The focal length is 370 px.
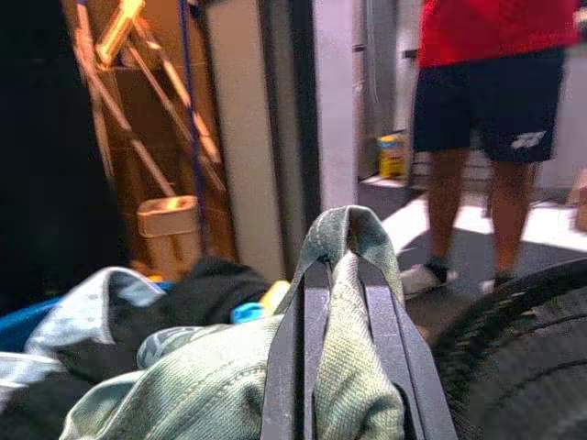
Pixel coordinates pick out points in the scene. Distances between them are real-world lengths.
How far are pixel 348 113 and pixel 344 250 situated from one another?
3.864ft

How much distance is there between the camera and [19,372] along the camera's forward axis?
11.29 inches

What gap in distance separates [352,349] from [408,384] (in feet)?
0.036

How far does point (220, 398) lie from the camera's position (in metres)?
0.074

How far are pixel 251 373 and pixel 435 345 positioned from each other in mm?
205

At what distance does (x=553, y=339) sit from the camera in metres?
0.216

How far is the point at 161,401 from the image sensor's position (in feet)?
0.272

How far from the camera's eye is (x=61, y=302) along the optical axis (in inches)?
13.08

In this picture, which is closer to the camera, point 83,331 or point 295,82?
point 83,331

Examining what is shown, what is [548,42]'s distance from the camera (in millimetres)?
852

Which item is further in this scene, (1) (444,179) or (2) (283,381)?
(1) (444,179)

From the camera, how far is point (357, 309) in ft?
0.257

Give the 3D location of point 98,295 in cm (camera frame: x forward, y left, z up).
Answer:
(32.8, 17.1, -6.9)

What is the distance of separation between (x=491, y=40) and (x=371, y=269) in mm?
1011

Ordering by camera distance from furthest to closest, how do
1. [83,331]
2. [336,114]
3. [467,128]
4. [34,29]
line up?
[336,114], [467,128], [34,29], [83,331]

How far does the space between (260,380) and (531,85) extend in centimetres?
104.5

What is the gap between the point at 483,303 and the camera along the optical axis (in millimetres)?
233

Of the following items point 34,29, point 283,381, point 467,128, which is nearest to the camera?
point 283,381

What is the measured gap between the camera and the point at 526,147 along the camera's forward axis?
908mm

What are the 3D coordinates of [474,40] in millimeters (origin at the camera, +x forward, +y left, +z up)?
(901, -449, 436)

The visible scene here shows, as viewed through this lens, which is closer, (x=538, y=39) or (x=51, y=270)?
(x=51, y=270)

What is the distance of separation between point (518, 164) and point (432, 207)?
0.882ft

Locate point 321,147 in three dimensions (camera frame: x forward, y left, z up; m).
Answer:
(1.141, -0.091, 0.218)
